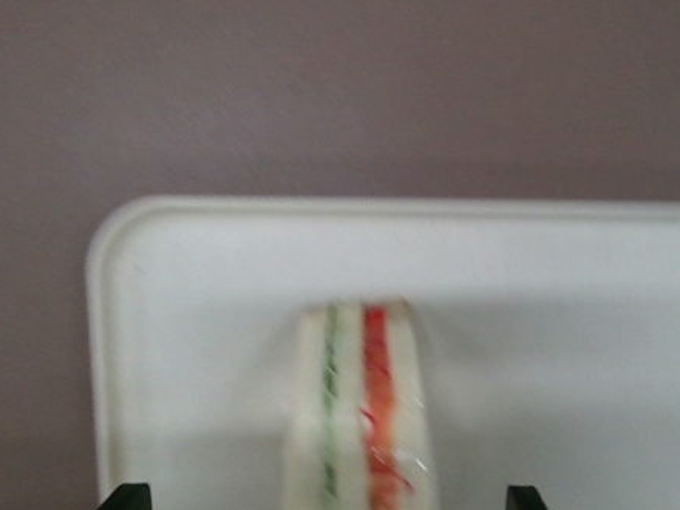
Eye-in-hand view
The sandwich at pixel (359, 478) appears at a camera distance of one hundred ninety-eight millimetres.
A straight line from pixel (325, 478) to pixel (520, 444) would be one hundred twenty millimetres long.
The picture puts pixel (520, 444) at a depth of two hundred seventy-seven millimetres.
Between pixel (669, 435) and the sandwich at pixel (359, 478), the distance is one hundred seventy-four millimetres.
